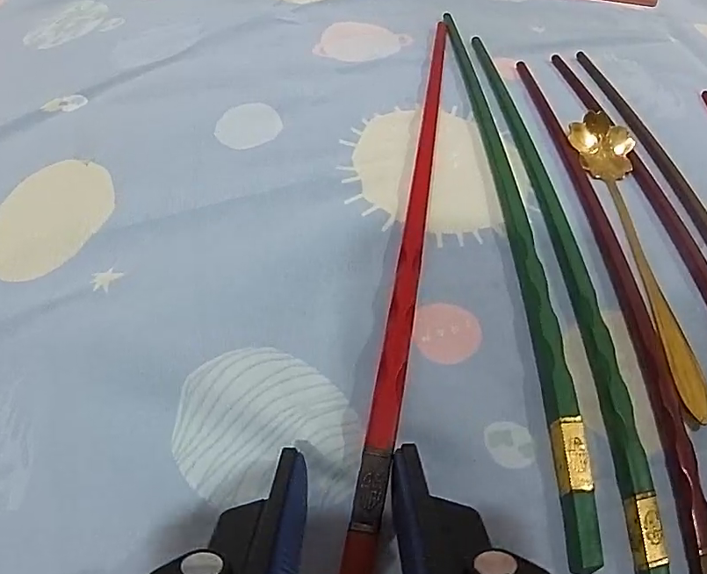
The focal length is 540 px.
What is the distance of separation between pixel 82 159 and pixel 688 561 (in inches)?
9.15

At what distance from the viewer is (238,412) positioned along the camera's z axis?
12.9 cm

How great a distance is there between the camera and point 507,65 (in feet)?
0.708

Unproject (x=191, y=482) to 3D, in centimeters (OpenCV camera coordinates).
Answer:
(-3.9, 4.6, 11.9)

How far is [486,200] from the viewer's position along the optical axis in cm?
17.0

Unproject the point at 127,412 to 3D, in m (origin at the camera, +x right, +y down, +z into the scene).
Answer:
(-0.058, 0.032, 0.128)

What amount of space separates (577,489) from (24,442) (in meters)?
0.143

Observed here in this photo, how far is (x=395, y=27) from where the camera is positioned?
22.8cm

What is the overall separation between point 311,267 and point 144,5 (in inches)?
7.79

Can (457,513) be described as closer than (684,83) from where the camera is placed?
Yes

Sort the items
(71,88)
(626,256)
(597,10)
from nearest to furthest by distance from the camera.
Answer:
1. (626,256)
2. (71,88)
3. (597,10)

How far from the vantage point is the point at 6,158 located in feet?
0.593

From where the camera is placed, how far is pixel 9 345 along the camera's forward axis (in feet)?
0.448

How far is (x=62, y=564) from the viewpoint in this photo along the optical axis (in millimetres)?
105

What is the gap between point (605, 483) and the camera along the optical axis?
12.0 centimetres

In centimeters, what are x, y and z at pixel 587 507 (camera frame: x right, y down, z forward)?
(5.6, 5.2, 11.3)

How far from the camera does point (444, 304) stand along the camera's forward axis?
14.8 centimetres

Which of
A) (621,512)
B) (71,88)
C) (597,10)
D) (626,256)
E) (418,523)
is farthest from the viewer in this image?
(597,10)

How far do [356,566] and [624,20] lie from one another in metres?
0.303

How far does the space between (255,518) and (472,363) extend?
73mm

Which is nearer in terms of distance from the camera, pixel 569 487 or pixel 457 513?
pixel 457 513

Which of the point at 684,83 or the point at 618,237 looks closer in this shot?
the point at 618,237

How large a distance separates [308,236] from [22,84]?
0.566 ft
